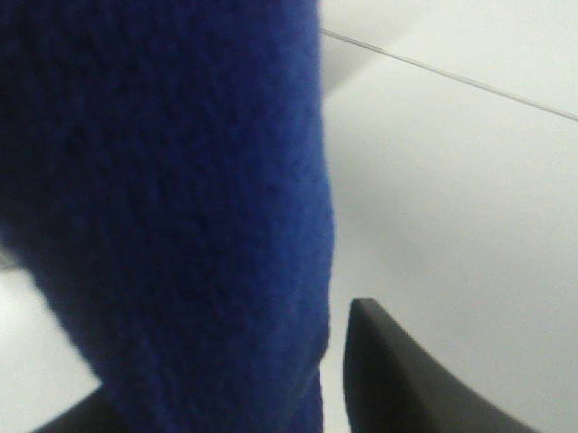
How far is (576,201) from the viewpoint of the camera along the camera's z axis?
13.54 inches

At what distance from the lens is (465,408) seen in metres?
0.077

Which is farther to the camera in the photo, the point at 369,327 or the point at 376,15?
the point at 376,15

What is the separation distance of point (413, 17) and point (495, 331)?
0.347m

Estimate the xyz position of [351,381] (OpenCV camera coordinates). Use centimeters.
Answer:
(1.3, 3.5, 11.4)

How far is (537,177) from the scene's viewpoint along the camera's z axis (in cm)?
36.3

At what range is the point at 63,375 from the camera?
352mm

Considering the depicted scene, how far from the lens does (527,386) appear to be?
0.917 feet

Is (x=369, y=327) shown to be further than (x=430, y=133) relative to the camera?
No

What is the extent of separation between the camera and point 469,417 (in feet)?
0.243

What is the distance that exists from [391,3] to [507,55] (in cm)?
15.3

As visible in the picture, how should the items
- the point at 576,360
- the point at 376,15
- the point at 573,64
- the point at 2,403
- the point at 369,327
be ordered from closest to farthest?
the point at 369,327, the point at 576,360, the point at 2,403, the point at 573,64, the point at 376,15

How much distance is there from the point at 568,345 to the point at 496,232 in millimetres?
82

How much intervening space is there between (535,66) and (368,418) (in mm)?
415

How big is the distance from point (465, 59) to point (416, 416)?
0.444 meters

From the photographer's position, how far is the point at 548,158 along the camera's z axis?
372 millimetres

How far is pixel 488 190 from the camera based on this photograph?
367 mm

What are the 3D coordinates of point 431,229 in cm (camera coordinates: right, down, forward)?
(9.6, 0.8, 35.7)

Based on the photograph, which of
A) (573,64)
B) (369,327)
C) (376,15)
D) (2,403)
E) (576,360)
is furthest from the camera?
(376,15)

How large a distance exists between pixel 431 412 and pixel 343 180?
0.336 m

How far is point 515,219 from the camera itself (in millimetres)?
346

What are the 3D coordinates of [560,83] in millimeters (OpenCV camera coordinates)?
(211, -104, 416)

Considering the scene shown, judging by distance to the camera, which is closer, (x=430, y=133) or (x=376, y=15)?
(x=430, y=133)
